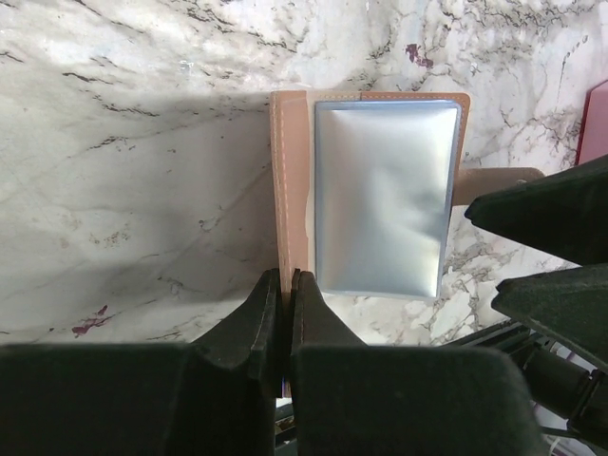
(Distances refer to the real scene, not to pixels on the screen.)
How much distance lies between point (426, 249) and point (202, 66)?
13.0 cm

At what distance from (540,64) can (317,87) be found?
0.714 ft

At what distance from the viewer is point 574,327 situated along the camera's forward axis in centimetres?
12.8

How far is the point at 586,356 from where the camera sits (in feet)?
0.430

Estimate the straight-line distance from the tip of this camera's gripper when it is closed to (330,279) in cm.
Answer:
4.7

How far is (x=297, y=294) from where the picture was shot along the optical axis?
0.113 metres

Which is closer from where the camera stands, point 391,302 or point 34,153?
point 34,153

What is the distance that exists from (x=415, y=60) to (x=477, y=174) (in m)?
0.071

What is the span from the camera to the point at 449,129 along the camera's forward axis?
0.168m

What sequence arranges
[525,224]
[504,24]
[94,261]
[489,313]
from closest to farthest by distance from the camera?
[94,261] → [525,224] → [504,24] → [489,313]

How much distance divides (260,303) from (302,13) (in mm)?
123

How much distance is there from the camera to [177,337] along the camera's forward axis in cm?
16.5

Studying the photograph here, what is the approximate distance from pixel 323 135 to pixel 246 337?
110 mm

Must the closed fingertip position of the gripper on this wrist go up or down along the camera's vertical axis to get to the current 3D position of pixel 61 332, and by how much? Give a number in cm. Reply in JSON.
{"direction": "down", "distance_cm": 1.8}

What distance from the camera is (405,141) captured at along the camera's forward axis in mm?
167

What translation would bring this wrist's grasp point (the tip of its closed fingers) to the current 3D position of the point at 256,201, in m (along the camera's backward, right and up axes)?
(-0.019, -0.016, 0.033)

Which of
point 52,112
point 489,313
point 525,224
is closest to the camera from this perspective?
point 52,112

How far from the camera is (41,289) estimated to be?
12.7 cm

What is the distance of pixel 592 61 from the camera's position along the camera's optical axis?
0.337 m

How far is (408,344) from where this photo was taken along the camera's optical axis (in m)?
0.289

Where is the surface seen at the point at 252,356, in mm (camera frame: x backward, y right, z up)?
(-65, -10, -22)

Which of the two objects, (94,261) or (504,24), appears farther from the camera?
(504,24)

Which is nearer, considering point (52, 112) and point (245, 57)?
point (52, 112)

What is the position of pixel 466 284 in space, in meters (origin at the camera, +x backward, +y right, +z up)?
(-0.318, 0.137, -0.045)

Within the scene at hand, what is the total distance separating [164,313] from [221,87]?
0.096 metres

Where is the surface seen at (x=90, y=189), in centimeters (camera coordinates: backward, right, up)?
(-12.7, -7.5, 1.5)

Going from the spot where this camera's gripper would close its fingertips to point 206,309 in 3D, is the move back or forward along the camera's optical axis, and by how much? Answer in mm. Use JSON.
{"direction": "forward", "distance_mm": 21}
